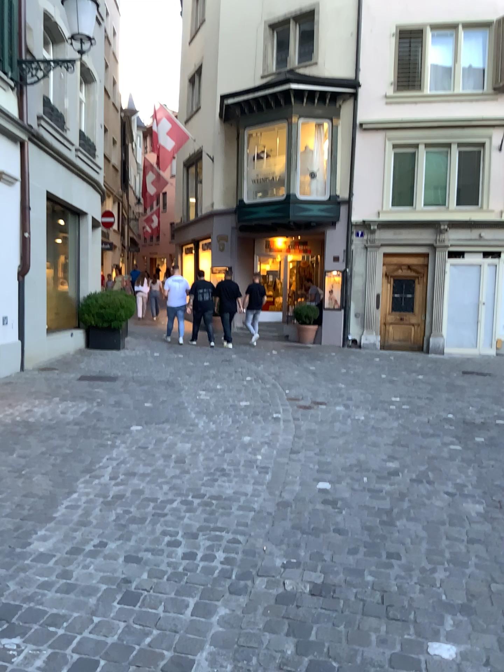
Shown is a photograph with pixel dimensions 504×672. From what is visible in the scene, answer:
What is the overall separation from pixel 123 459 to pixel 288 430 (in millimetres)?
1595

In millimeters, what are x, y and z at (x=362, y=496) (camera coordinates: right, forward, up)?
(679, 3426, -1021)

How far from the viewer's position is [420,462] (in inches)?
161

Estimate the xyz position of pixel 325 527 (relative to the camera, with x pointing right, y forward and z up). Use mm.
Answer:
(395, 2975, -1054)

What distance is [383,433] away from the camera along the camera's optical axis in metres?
4.89

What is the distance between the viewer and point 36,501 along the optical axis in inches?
125

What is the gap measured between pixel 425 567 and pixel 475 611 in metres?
0.35

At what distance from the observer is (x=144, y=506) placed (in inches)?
125

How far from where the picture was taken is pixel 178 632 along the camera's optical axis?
6.78 feet

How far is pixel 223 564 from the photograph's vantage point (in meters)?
2.57

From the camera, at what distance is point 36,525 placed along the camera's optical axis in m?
2.89

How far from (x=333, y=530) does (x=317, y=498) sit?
0.44 m

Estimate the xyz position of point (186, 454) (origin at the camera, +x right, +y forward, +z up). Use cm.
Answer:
(-48, 418, -93)

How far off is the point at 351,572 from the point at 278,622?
0.51m

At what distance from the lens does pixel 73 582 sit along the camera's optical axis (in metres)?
2.37

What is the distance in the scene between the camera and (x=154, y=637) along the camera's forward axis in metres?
2.03
